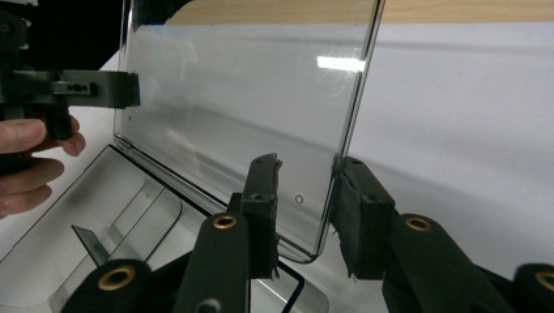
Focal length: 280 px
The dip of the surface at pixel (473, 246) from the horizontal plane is 0 deg.
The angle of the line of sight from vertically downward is 42 deg.
